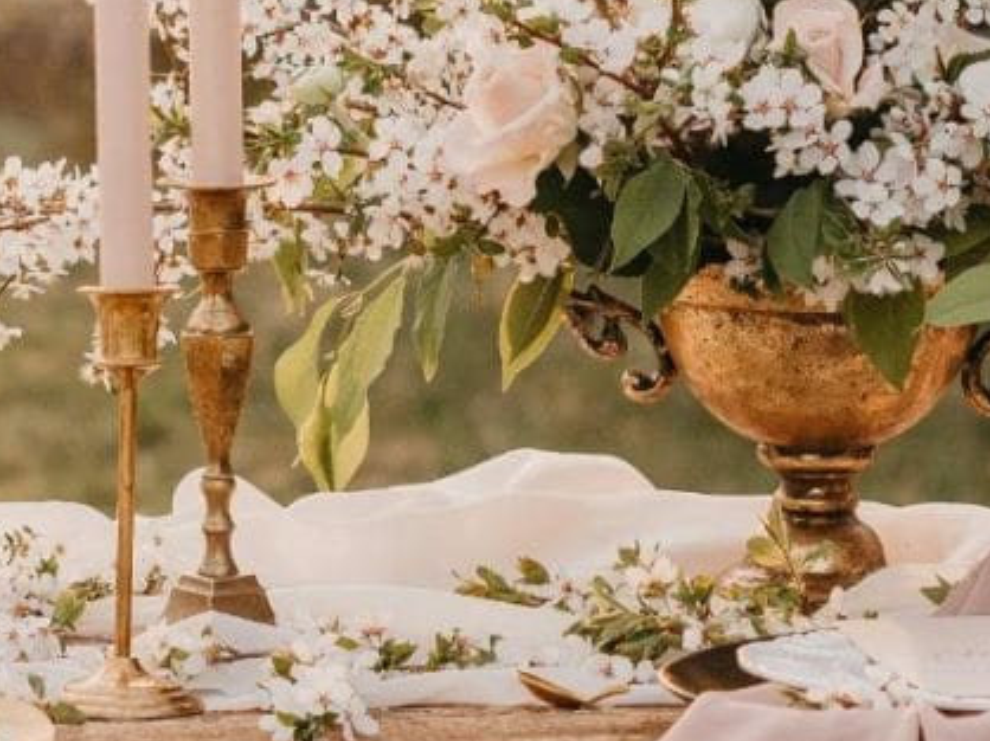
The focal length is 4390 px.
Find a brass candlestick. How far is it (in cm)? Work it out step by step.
Pixel: (216, 398)
Opposite edges: (216, 188), (221, 611)
Size in pixels = √((221 - 216)² + (611 - 188)²) = 423 px
Actual size ≈ 16.0 cm
Distance from the camera = focal length × actual size / size in pixels = 4390 × 16.0 / 423 = 166.1 cm
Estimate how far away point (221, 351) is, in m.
1.662
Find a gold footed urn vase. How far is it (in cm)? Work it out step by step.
Pixel: (811, 410)
Opposite edges: (709, 268), (884, 559)
Size in pixels = √((884 - 709)² + (559 - 268)²) = 340 px
Actual size ≈ 13.5 cm
Distance from the camera = focal length × actual size / size in pixels = 4390 × 13.5 / 340 = 174.3 cm
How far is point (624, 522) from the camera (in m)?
1.960
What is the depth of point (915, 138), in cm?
168.4
